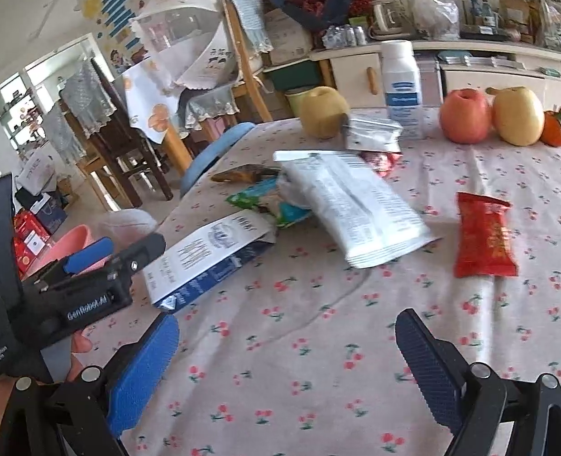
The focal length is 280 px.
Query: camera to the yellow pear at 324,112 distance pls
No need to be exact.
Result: 37 cm, roughly.
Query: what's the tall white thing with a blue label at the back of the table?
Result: a bottle
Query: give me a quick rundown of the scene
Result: A black gripper reaches over a table with a floral cloth, which holds several packets and wrappers, some apples and a white bottle. Behind it are a cluttered counter with cabinets and, to the left, wooden chairs with cloths draped over them.
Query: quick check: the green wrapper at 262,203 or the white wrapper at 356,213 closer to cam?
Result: The white wrapper sits closer.
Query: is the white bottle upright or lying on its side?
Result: upright
